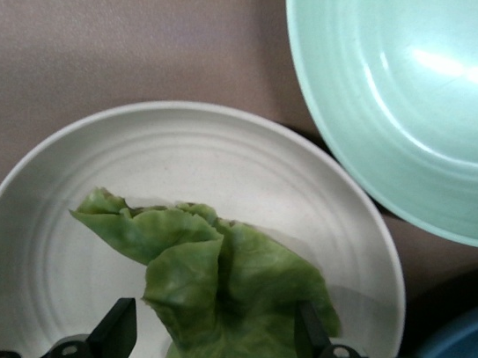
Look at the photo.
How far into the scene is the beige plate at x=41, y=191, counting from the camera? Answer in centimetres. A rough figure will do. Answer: About 15 cm
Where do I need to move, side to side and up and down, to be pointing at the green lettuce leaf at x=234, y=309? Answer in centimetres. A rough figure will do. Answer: 1 cm right and 1 cm up
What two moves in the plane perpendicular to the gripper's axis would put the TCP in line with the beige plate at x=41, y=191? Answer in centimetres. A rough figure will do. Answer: 8 cm left and 6 cm up
